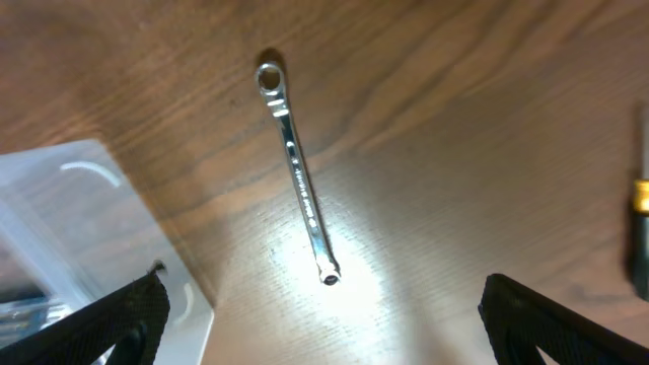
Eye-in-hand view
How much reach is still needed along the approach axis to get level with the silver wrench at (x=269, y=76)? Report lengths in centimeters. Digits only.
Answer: 14.7
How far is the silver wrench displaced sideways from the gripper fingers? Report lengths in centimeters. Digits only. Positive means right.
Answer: -3.4
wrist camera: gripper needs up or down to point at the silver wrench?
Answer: up
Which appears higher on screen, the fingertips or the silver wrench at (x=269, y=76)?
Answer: the silver wrench at (x=269, y=76)
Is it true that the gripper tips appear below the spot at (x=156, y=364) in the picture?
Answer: no
